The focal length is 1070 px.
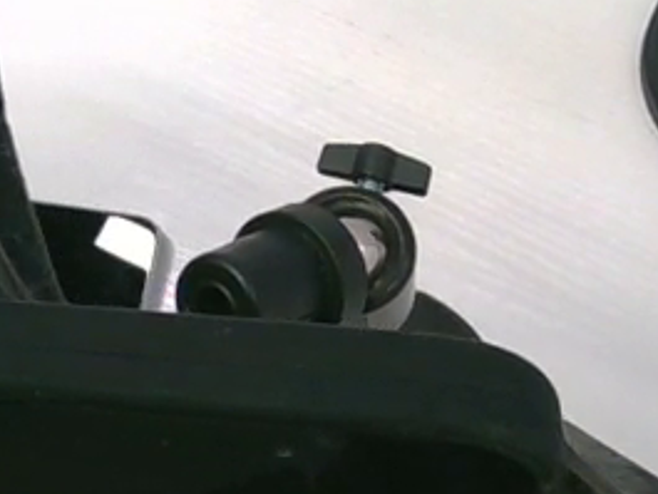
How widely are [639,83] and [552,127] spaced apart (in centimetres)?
4.0

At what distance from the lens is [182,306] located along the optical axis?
0.18m

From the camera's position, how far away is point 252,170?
0.46m

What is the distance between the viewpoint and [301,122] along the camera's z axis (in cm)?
46.3

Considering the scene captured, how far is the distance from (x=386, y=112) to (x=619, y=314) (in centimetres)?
12.6

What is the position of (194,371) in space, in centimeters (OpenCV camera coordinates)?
(-1.4, 1.3, 10.8)

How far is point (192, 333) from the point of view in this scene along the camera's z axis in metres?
0.11

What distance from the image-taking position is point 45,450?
0.362ft

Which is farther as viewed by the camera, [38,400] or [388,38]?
[388,38]

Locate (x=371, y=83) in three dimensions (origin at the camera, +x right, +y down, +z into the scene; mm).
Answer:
(17, -70, 465)

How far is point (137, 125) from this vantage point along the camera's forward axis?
0.47 metres

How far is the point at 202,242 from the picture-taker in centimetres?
45.1

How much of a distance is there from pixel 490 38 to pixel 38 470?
0.38 meters

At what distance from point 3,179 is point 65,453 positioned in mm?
95

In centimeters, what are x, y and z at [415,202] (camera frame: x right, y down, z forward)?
(3.5, -1.8, 44.7)

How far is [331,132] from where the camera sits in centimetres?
46.0

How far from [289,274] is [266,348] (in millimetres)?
80

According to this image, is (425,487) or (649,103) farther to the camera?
(649,103)

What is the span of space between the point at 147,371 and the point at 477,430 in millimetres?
34

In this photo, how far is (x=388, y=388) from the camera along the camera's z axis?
10.8cm

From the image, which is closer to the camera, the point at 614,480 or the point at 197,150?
the point at 614,480
